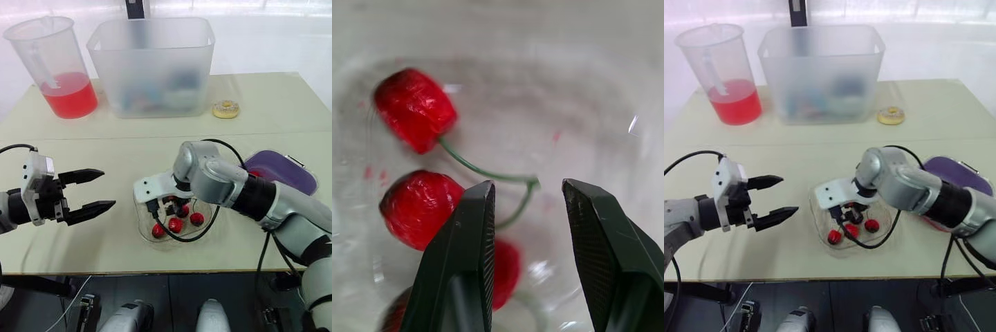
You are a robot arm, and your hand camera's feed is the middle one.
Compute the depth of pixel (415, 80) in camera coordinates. ~10.8 centimeters.
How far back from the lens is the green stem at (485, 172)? ~12.0 centimeters.
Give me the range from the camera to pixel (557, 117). ~11.8 centimeters.
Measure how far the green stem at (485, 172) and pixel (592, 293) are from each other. ~6.5 centimeters.
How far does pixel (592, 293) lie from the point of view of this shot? ~7.3 centimeters.
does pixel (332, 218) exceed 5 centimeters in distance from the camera Yes.
